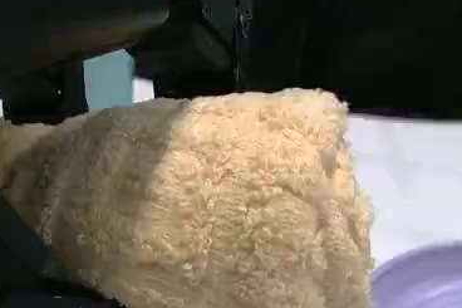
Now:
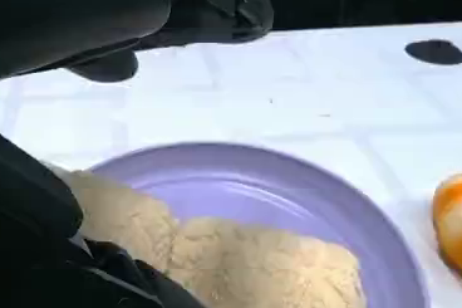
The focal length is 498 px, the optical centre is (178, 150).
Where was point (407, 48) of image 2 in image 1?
out of view
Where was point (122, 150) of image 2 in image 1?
[420, 233]
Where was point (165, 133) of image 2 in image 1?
out of view
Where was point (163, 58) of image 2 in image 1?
[442, 135]
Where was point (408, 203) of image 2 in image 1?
out of view
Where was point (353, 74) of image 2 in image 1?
out of view
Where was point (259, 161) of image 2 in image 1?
out of view
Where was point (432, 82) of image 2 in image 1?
out of view
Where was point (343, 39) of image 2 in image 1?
out of view
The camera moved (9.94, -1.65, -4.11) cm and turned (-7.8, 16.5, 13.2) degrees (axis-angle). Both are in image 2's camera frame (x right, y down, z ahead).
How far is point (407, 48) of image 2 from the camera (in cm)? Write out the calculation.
Match in image 1: out of view, so can't triangulate
Depth ≈ 51.0 cm
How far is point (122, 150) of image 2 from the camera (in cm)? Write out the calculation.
Match in image 1: (420, 233)
Lens distortion: small
With the camera's turn undone = (420, 233) rotated by (7.8, -16.5, -13.2) degrees = (264, 124)
Shift in x = 264 - 122 = 142 px
Pixels from centre = 264 - 178 = 86 px
Depth = (focal length * move right - pixels from centre * move ahead) / shift = (498 * 9.94 - 86 * (-4.11)) / 142 = (4950.12 - (-353.46)) / 142 = 5303.58 / 142 = 37.3 cm
